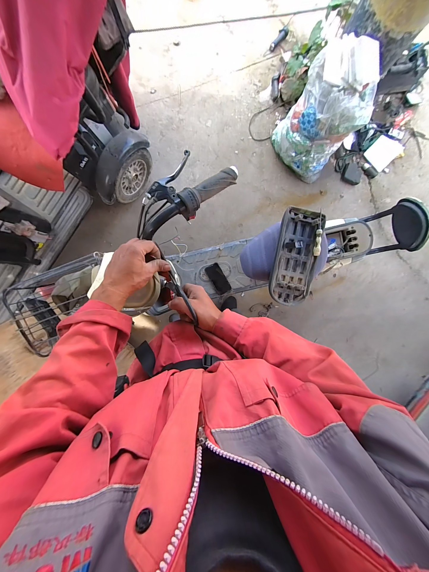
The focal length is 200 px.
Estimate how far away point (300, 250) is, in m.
0.624
